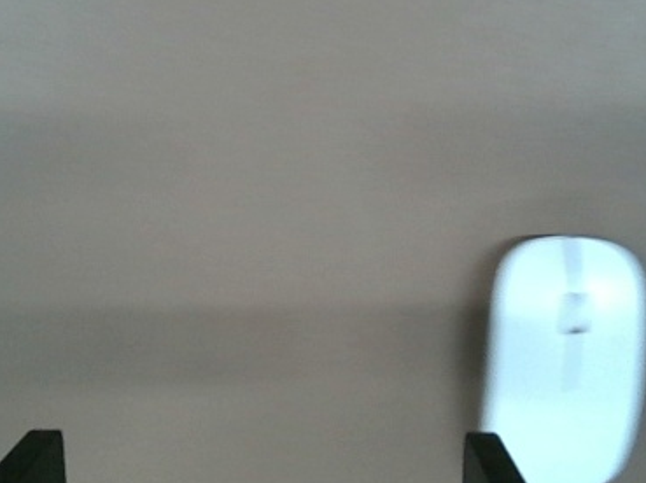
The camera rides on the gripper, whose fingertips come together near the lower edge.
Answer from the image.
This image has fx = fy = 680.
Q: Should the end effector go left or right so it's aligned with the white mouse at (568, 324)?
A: Right, I think.
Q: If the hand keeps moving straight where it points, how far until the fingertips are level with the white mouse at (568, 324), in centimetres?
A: It's 9.7 cm.
